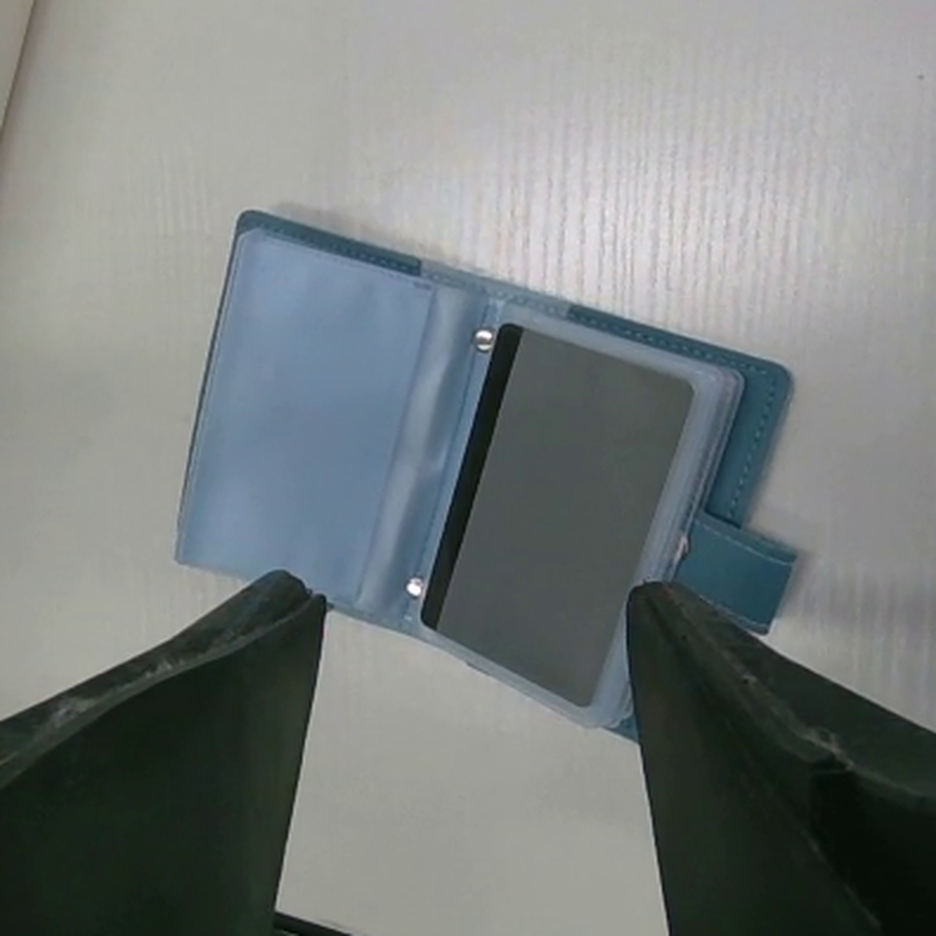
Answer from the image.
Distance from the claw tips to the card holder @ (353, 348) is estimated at 0.116 metres.
